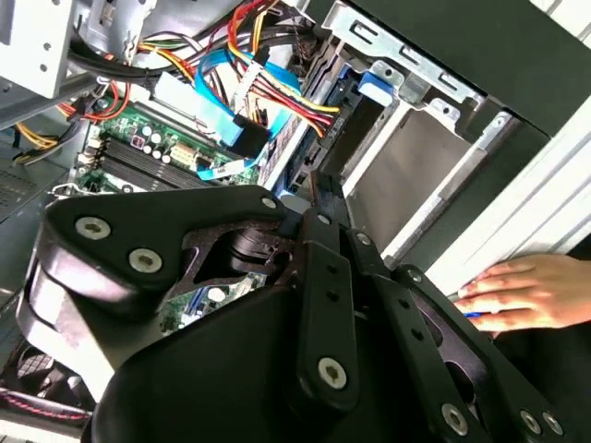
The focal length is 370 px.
Let me know the depth of the point at column 558, row 26. Use a full sentence. From the viewpoint of this photo, the point at column 558, row 26 is 15cm away.
Give an estimate of the distance between the point at column 505, row 267 and the point at column 396, row 207. Use a full sentence. The point at column 396, row 207 lies at a distance from the point at column 505, row 267 of about 22cm.
Given the point at column 56, row 281 and the point at column 396, row 207, return the one farther from the camera. Use a full sentence. Of the point at column 56, row 281 and the point at column 396, row 207, the one farther from the camera is the point at column 396, row 207.
Length of the straight line joining the point at column 56, row 281 and the point at column 461, row 108? Use a full sentence. The point at column 56, row 281 and the point at column 461, row 108 sit about 18cm from each other.
